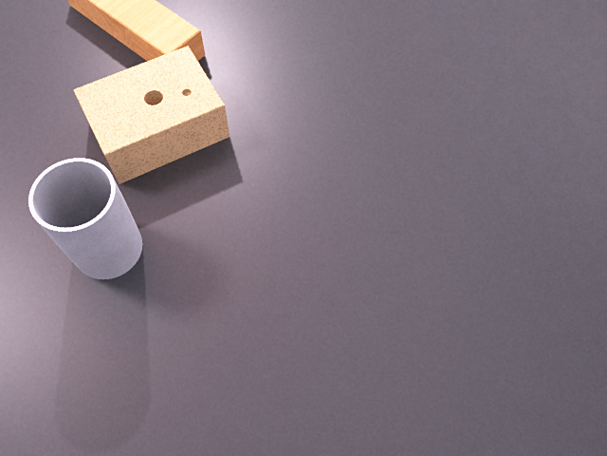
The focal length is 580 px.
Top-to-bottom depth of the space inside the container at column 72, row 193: 0.06 meters
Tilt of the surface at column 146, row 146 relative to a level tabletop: 90 degrees
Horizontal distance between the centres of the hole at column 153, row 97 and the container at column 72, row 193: 0.09 meters
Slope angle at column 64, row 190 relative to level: 90 degrees
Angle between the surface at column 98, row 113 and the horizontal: 0 degrees
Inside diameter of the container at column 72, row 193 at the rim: 0.04 meters
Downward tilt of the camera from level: 63 degrees
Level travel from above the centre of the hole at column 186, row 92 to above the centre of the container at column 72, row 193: 0.10 meters
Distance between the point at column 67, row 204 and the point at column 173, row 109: 0.09 meters
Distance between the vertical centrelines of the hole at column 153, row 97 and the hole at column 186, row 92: 0.02 meters
